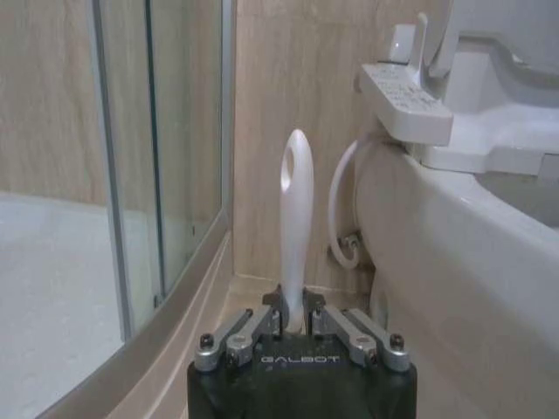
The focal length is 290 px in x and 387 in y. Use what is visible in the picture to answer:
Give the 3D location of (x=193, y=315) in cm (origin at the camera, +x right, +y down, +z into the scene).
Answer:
(-19.3, 16.7, 61.3)

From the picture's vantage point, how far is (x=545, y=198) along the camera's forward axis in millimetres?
440

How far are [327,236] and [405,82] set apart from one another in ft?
1.639

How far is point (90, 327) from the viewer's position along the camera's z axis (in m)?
0.586

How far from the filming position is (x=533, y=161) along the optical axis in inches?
16.61

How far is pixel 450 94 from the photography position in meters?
0.449

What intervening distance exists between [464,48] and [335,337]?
447 mm

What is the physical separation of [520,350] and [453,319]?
0.094m

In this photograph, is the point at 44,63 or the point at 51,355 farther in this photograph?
the point at 44,63

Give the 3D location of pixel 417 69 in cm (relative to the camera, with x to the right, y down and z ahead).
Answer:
(23.5, -18.7, 49.2)

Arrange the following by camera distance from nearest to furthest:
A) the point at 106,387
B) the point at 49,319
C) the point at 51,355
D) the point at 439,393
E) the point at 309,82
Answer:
the point at 106,387 < the point at 439,393 < the point at 51,355 < the point at 49,319 < the point at 309,82

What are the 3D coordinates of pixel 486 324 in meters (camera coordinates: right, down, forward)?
(0.220, 0.090, 0.303)

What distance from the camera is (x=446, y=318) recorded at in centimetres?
37.6

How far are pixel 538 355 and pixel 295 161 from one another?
0.851 ft

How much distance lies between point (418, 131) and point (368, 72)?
218mm

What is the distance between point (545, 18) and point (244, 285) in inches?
31.88

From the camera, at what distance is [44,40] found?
82.2cm

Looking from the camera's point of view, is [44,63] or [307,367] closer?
[307,367]

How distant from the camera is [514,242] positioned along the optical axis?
0.269 metres

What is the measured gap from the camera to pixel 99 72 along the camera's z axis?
1.042ft

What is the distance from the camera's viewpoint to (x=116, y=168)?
0.351m

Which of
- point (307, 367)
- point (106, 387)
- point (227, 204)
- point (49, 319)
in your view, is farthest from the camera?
point (227, 204)

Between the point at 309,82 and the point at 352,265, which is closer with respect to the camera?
the point at 352,265
